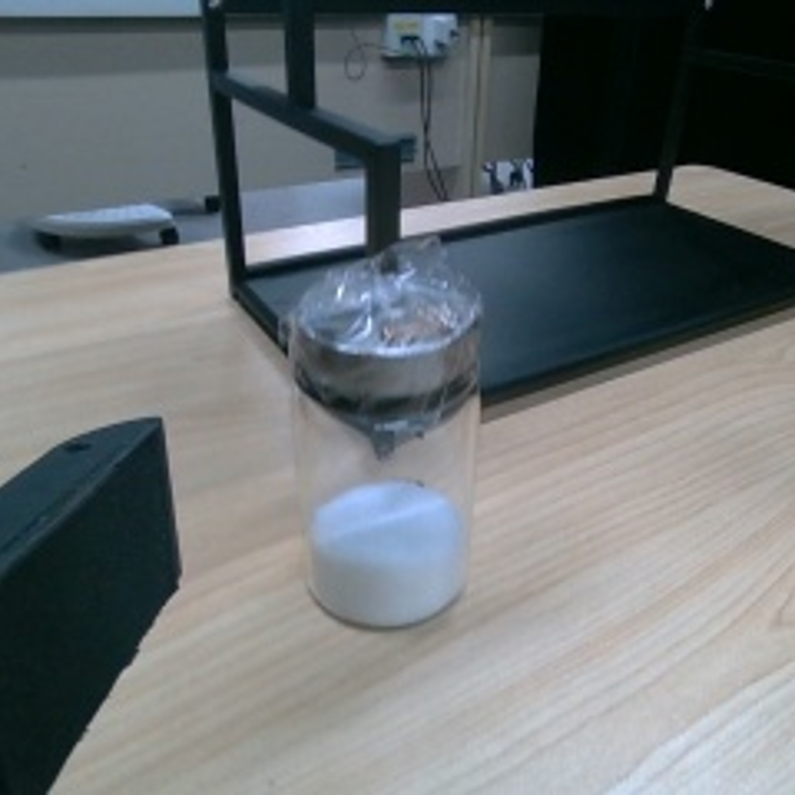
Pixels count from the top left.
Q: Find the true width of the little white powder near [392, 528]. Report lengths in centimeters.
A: 5.1
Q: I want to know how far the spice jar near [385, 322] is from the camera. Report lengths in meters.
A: 0.222
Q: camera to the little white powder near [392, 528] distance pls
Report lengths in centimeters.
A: 23.3
